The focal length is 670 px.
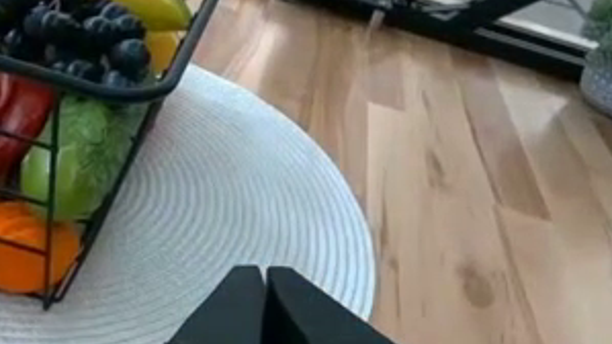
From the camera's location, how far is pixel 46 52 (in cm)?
32.4

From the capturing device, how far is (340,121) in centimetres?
50.0

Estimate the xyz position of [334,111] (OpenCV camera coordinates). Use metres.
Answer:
(0.020, -0.046, 0.514)

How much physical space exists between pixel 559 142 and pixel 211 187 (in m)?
0.34

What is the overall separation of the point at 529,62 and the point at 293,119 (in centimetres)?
35.8

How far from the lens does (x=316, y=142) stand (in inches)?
18.28

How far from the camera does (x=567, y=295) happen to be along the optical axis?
395mm

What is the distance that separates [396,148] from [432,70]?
0.18m

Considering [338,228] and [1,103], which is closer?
[1,103]

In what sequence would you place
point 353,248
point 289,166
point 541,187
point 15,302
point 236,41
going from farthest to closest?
point 236,41, point 541,187, point 289,166, point 353,248, point 15,302

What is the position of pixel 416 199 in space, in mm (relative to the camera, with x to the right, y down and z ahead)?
(69, 18, 440)

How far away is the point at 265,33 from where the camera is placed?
1.981 feet

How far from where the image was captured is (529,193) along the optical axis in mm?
490

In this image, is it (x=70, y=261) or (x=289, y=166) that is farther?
(x=289, y=166)

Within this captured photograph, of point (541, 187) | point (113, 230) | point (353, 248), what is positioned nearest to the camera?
point (113, 230)

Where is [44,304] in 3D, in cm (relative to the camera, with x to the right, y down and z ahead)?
(-11.1, 5.6, 26.7)

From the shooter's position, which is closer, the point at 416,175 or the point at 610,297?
the point at 610,297

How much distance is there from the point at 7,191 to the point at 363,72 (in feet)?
1.30

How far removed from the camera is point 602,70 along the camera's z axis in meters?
0.66

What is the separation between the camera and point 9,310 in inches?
10.22

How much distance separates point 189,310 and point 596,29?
0.52 metres

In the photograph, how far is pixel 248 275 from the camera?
0.10 meters

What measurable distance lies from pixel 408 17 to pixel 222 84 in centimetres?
30.2
